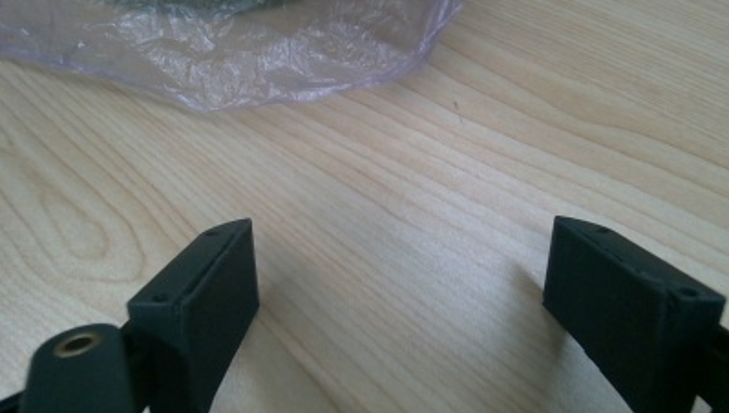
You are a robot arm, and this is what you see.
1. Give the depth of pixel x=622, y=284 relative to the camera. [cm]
6.6 cm
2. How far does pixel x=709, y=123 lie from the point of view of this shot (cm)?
13.1 cm
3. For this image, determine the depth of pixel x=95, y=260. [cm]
10.9 cm
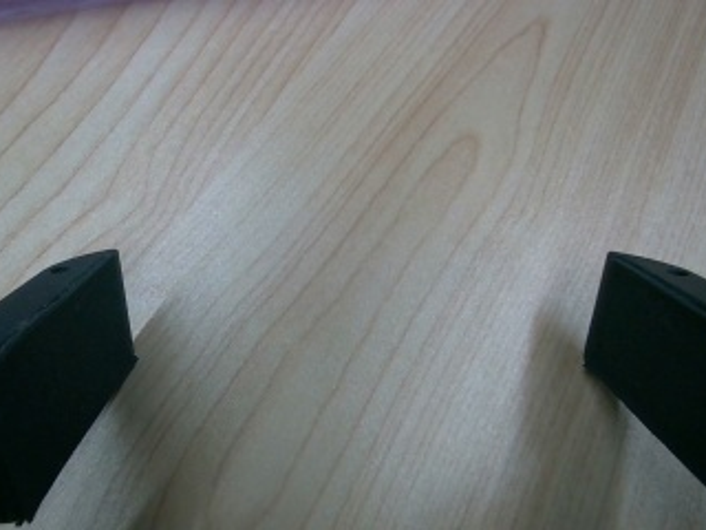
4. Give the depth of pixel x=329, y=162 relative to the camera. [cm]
11.7 cm
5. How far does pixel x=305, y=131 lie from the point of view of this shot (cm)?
12.0 cm
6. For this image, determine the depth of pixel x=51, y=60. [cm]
12.5 cm
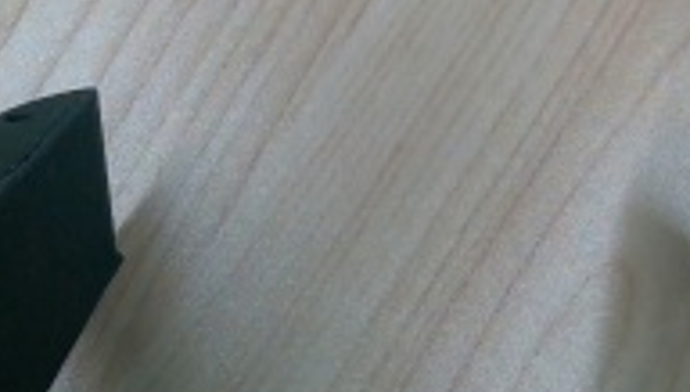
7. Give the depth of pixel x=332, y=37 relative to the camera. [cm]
11.6 cm
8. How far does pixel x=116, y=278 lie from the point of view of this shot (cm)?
10.4 cm
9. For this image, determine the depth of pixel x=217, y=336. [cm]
10.0 cm
